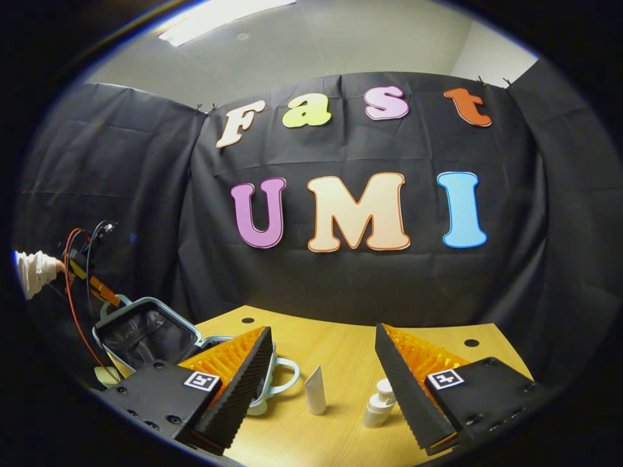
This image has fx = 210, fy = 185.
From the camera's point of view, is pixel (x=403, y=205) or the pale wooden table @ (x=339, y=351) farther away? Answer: pixel (x=403, y=205)
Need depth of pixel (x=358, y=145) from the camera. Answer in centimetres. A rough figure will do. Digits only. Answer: 77
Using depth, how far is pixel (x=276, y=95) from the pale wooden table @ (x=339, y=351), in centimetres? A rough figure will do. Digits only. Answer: 146
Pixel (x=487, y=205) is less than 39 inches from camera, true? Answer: yes
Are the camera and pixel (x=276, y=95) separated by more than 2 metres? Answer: no
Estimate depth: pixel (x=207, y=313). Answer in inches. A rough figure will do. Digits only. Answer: 37
